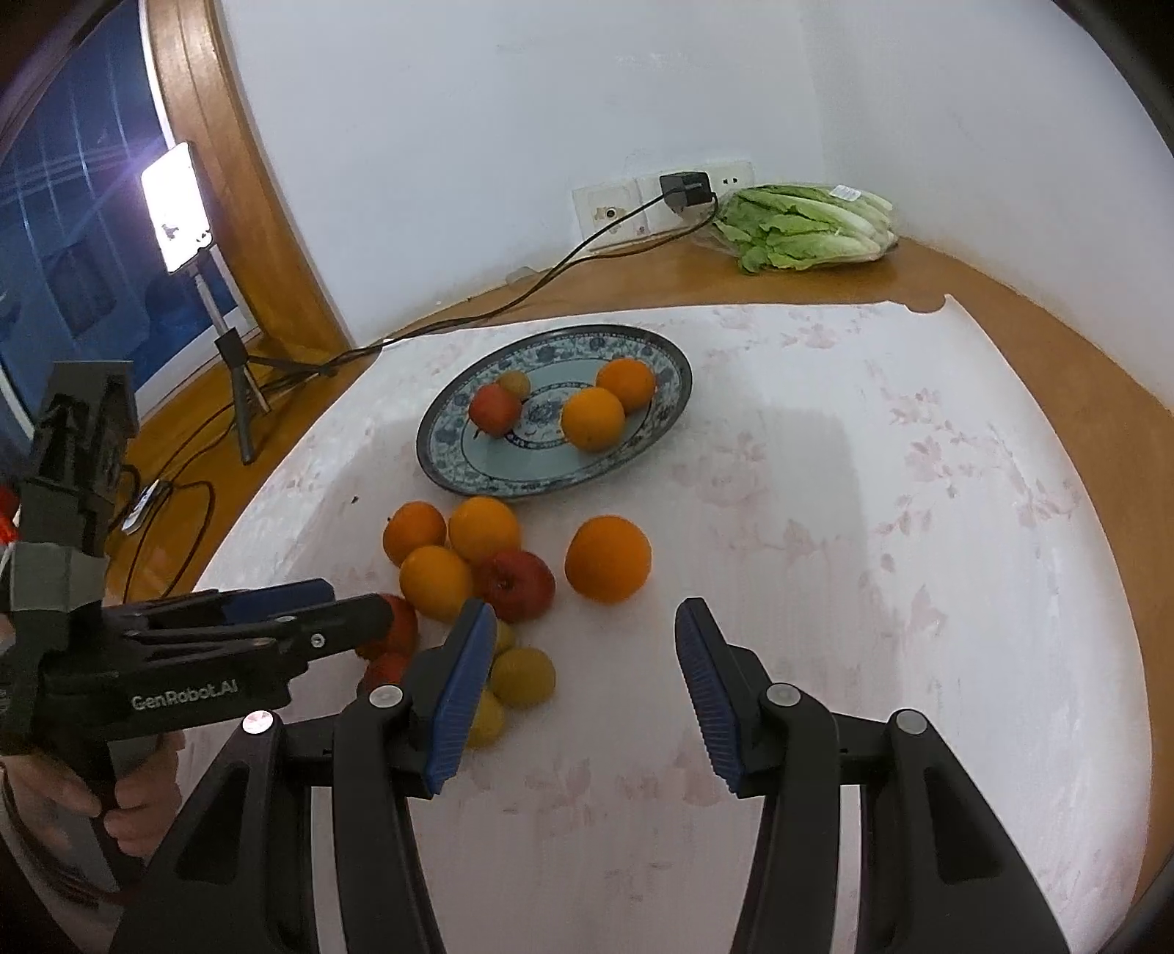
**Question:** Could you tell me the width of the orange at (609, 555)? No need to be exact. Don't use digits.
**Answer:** three centimetres

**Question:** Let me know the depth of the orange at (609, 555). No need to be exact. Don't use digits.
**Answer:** seventeen centimetres

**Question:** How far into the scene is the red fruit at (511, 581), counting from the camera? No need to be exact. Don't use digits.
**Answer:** seventeen centimetres

